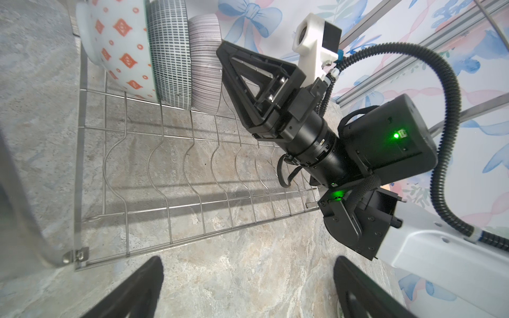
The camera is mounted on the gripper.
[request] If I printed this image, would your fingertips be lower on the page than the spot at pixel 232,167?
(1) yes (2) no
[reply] (1)
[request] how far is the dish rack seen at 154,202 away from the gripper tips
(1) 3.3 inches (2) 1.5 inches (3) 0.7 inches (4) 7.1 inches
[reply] (4)
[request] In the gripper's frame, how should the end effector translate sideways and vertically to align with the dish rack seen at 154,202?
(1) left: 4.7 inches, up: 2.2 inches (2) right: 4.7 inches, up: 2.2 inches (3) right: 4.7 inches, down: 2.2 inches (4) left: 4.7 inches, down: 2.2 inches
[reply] (4)
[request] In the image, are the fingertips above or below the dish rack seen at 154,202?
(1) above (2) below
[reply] (2)
